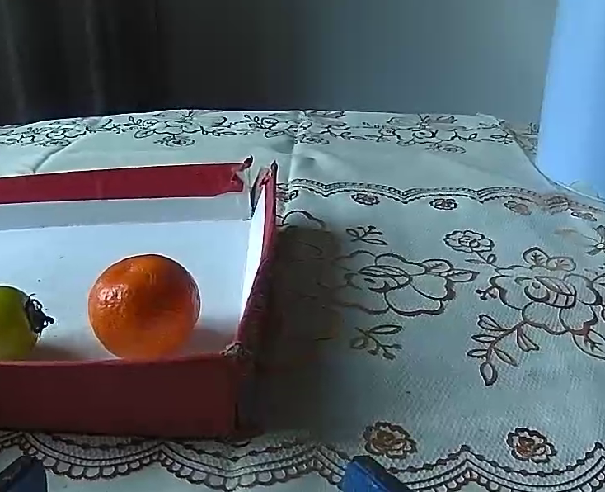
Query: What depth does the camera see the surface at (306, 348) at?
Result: 24.7 cm.
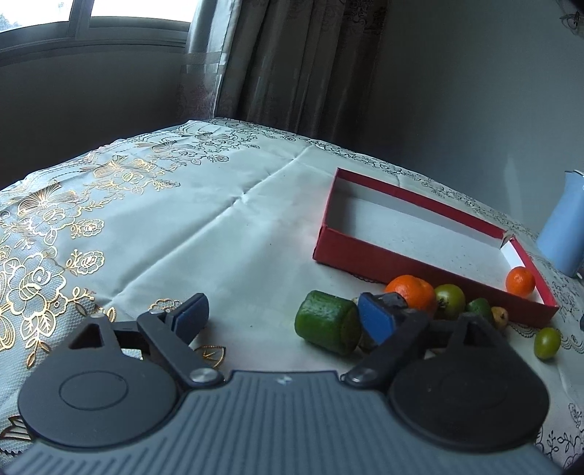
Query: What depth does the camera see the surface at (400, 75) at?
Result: 105.2 cm.
